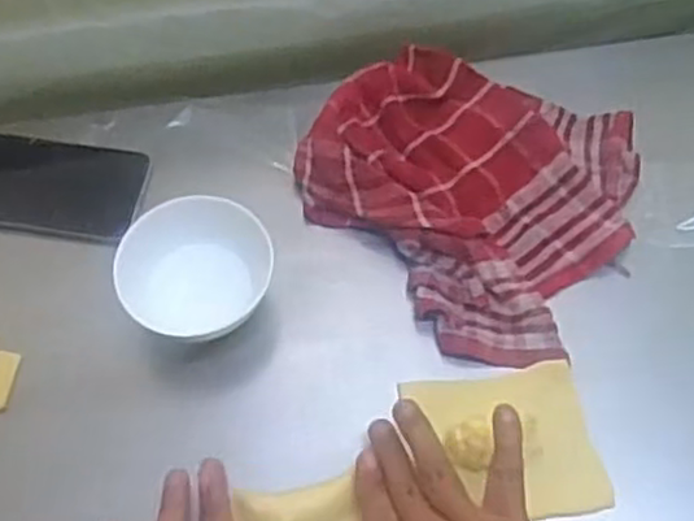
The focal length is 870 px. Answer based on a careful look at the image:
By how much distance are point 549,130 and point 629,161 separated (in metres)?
0.063

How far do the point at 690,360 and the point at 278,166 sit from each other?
1.021 feet

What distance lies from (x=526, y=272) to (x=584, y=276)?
0.141 feet

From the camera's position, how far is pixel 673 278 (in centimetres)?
60.2

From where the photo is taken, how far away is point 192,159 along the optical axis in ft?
2.130

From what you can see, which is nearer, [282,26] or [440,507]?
[440,507]

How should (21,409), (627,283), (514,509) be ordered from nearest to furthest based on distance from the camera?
(514,509) < (21,409) < (627,283)

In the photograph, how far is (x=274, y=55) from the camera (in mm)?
678

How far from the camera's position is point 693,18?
30.68 inches

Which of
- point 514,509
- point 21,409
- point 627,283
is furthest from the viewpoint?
point 627,283

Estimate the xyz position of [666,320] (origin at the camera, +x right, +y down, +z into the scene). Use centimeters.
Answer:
(21.1, 3.9, 59.0)

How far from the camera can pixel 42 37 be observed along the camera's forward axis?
621 mm

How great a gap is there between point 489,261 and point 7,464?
335 millimetres

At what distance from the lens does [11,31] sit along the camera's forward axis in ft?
2.024

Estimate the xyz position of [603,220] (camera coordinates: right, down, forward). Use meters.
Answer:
(0.180, -0.029, 0.618)

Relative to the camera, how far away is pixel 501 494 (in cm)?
47.8

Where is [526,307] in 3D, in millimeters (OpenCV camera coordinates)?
(117, 30, 580)

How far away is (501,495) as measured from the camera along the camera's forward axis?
47.8cm

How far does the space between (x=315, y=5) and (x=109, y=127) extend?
187 millimetres

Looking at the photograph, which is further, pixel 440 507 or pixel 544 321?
pixel 544 321

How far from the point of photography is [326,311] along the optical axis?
60.3 cm

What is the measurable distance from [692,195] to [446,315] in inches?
8.27

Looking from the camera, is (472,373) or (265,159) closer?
(472,373)
